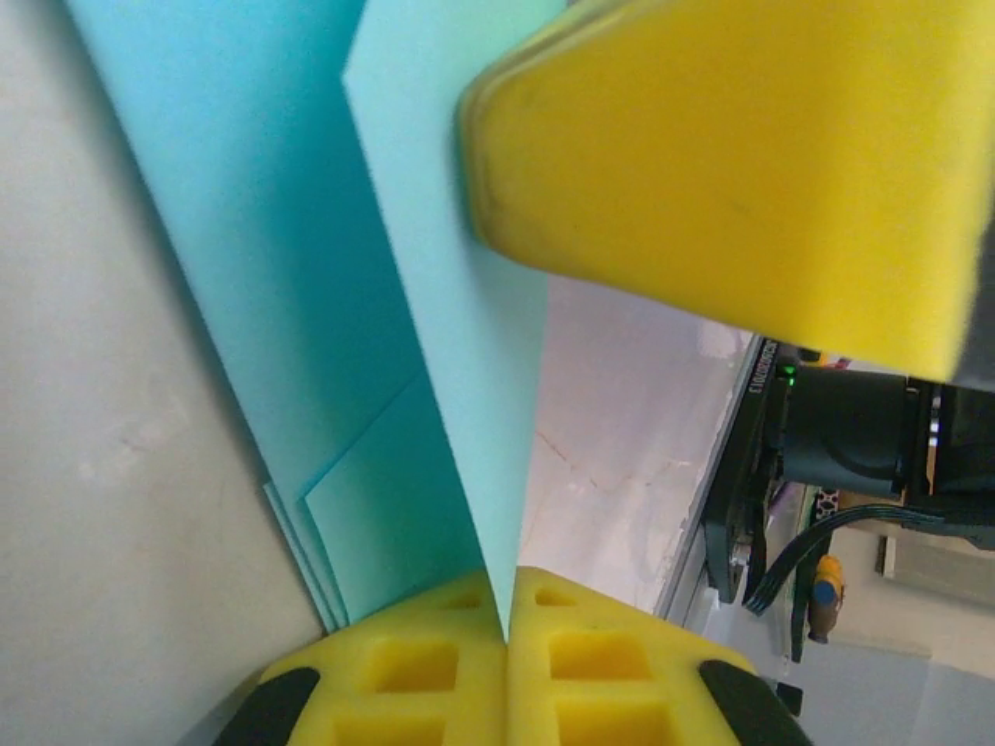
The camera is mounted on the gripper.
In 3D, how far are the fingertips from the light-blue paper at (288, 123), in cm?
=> 7.2
